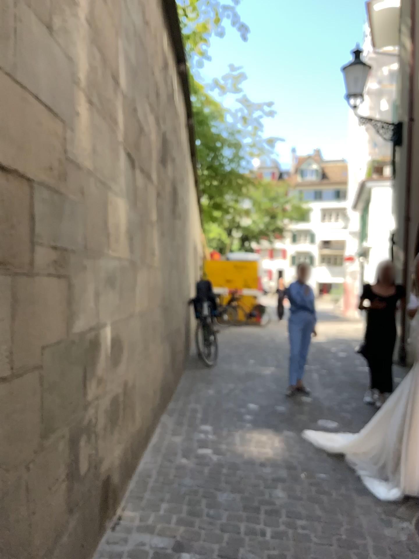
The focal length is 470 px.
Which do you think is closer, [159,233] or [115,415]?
[115,415]

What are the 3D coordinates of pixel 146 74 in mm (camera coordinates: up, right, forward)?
(1627, -513, 3793)

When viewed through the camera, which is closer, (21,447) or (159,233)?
(21,447)

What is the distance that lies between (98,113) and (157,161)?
1.95 m

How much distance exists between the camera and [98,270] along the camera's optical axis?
2252 millimetres

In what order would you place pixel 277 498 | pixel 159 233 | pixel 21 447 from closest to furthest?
pixel 21 447 < pixel 277 498 < pixel 159 233

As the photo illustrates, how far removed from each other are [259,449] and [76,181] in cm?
257

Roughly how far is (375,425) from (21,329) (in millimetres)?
2720

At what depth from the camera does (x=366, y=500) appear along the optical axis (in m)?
2.92

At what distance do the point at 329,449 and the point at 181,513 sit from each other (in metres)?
1.45

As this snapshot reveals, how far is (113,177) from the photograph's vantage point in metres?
2.57

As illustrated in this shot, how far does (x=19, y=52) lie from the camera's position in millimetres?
1462

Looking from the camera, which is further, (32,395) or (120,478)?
(120,478)

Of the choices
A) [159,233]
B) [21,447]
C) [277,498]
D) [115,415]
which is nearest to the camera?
[21,447]

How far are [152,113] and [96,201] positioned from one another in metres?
2.06

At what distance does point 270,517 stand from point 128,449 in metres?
0.93

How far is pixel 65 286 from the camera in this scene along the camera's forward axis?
1802 mm

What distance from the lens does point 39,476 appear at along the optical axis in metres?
1.58

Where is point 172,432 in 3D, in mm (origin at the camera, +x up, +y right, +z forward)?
(-1257, -309, 3863)

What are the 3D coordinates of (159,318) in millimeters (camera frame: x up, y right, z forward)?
(-361, -451, 4188)

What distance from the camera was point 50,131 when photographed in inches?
65.7

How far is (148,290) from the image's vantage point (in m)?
3.68

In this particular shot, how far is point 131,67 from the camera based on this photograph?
10.3ft
